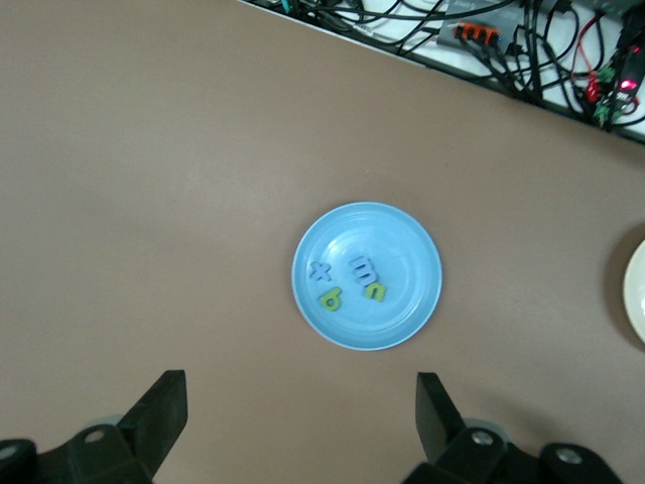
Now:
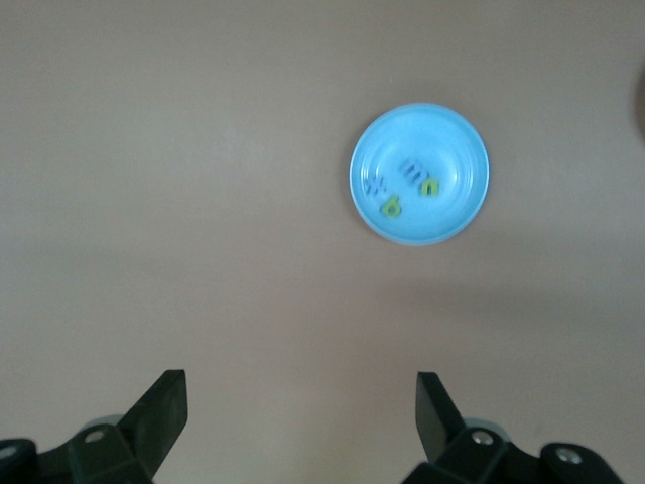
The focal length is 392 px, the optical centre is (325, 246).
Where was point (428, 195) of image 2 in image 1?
[372, 298]
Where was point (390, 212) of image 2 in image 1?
[328, 304]
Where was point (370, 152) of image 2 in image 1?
[325, 237]
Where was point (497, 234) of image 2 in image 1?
[433, 362]
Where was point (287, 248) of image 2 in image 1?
[212, 307]
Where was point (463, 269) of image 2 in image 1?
[387, 388]
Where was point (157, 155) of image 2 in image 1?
[115, 172]
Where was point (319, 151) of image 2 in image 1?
[276, 220]
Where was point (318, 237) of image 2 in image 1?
[248, 306]
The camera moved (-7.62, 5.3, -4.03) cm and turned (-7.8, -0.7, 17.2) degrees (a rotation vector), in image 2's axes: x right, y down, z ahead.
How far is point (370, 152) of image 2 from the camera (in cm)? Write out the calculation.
In image 1: (325, 237)
Lens distortion: small
Without the rotation = (325, 237) rotated by (7.8, 0.7, -17.2) degrees = (319, 184)
Disparity in x = 319 - 370 = -51 px
Pixels from centre = 319 - 325 = -6 px
Depth = (focal length * move right - pixels from centre * move ahead) / disparity = (392 * (-7.62) - (-6) * (-4.03)) / (-51) = (-2987.04 - 24.18) / (-51) = -3011.22 / (-51) = 59.0 cm
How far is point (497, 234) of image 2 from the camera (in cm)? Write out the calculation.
In image 1: (433, 362)
Lens distortion: small
Without the rotation = (433, 362) rotated by (7.8, 0.7, -17.2) degrees = (456, 270)
Disparity in x = 456 - 497 = -41 px
Pixels from centre = 456 - 325 = 131 px
Depth = (focal length * move right - pixels from centre * move ahead) / disparity = (392 * (-7.62) - 131 * (-4.03)) / (-41) = (-2987.04 - (-527.93)) / (-41) = -2459.11 / (-41) = 60.0 cm
